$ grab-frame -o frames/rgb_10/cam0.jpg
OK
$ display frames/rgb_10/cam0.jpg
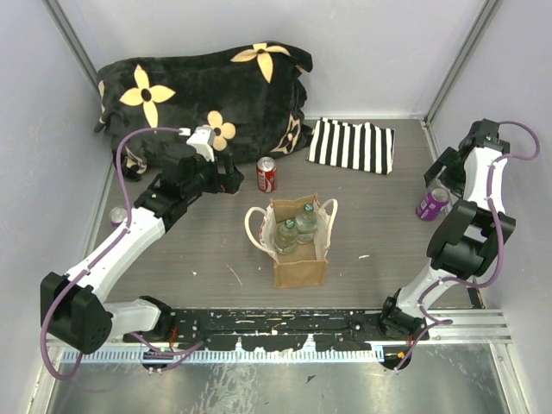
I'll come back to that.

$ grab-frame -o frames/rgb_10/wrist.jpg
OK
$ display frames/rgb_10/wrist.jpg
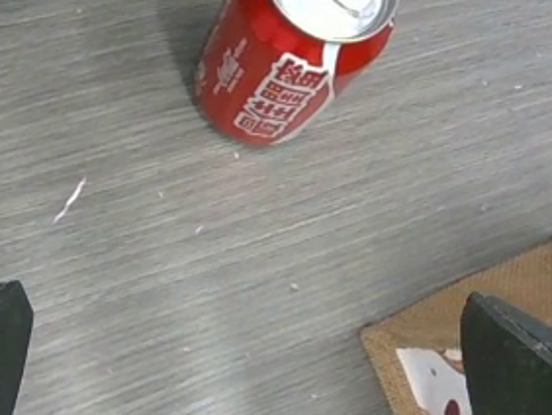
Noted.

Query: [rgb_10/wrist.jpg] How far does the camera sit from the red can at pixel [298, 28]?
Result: Maybe 27.7 centimeters.
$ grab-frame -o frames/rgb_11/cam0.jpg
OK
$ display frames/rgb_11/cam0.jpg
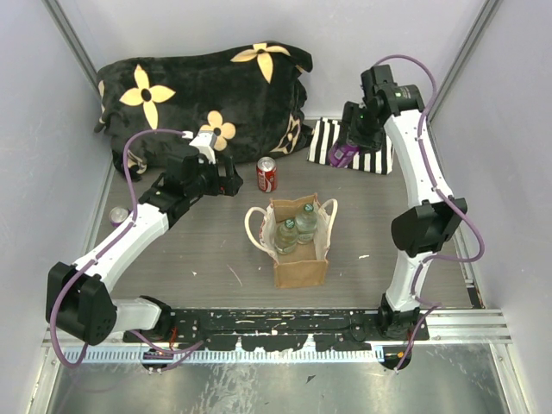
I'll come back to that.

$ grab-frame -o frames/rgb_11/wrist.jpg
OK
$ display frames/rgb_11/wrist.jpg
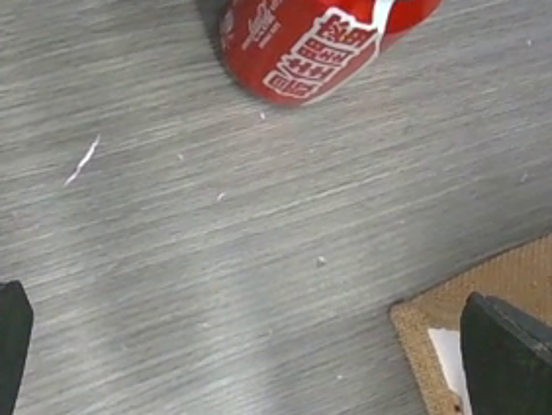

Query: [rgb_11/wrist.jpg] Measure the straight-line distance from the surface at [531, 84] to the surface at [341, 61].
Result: Around 15.3 centimeters.
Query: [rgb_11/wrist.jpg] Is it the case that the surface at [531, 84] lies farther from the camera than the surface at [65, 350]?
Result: yes
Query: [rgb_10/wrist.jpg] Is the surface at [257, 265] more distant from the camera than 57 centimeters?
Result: no
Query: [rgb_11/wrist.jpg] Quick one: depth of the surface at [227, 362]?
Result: Estimated at 32.9 centimeters.
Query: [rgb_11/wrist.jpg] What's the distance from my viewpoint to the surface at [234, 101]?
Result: Its depth is about 34.8 centimeters.
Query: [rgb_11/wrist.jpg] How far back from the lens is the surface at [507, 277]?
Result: Somewhere near 35.0 centimeters.
